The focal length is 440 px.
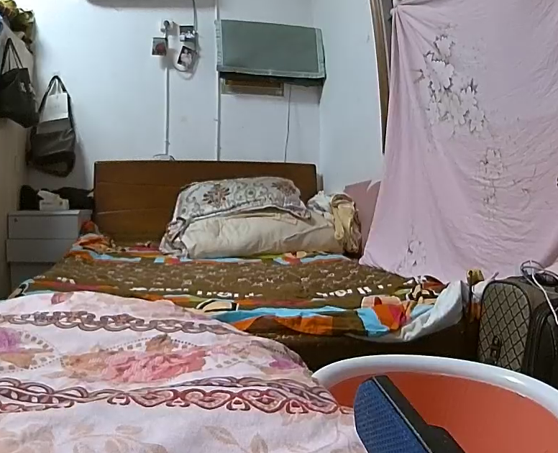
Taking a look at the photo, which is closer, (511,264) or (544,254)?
(544,254)

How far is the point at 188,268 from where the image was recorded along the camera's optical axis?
1848 mm

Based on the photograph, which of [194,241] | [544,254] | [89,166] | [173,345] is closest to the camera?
[173,345]

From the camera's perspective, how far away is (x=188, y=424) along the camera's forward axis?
205 mm

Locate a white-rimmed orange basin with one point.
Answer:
[529,418]

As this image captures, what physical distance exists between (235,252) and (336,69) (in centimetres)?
139.8

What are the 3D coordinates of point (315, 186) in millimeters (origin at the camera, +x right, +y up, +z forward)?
(245, 262, 2933)

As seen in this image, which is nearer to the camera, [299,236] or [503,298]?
[503,298]

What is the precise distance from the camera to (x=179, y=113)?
279.3 cm

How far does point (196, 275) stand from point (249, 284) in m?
0.275

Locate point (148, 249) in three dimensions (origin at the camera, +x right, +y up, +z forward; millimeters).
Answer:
(-717, -128, 2366)

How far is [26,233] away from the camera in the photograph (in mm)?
2113

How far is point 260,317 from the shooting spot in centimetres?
85.8

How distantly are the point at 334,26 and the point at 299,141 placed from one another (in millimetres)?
824

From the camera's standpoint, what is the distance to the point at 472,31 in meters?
1.430

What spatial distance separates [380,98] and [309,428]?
216.2cm

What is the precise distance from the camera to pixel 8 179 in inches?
82.74

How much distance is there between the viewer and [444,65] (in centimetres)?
163.2
